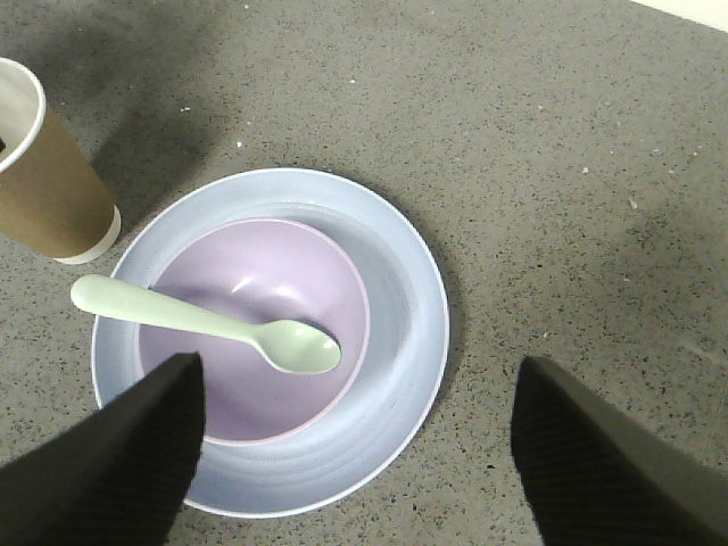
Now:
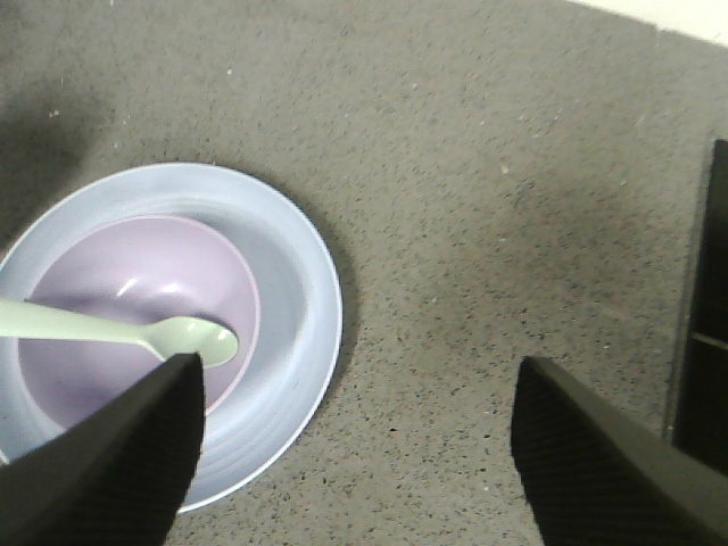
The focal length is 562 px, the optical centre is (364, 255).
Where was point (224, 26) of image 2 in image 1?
[352, 36]
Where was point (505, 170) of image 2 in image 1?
[634, 205]
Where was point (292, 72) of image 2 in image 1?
[415, 85]
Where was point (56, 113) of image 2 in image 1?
[186, 109]
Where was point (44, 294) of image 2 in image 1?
[166, 284]
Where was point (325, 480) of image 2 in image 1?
[416, 507]
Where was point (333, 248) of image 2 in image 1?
[443, 268]
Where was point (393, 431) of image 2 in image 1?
[490, 468]
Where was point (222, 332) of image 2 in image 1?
[328, 340]
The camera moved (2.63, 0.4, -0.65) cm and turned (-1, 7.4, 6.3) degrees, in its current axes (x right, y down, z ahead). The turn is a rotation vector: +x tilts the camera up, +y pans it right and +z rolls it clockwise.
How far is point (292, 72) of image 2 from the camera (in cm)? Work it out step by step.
In image 1: (415, 85)
Lens distortion: small
Corrected for the turn = (415, 85) rotated by (1, -7.4, -6.3) degrees = (323, 74)
Shift in x = 323 - 292 = 31 px
Pixels from centre = 323 - 364 = -41 px
Depth = (focal length × move right - pixels from centre × move ahead) / shift = (562 × 2.63 - (-41) × (-0.65)) / 31 = (1478.06 - 26.65) / 31 = 1451.41 / 31 = 46.8 cm
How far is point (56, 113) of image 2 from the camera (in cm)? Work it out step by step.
In image 1: (186, 109)
Lens distortion: small
Corrected for the turn = (186, 109) rotated by (1, -7.4, -6.3) degrees = (85, 116)
Shift in x = 85 - 56 = 29 px
Pixels from centre = 85 - 364 = -279 px
Depth = (focal length × move right - pixels from centre × move ahead) / shift = (562 × 2.63 - (-279) × (-0.65)) / 29 = (1478.06 - 181.35) / 29 = 1296.71 / 29 = 44.7 cm
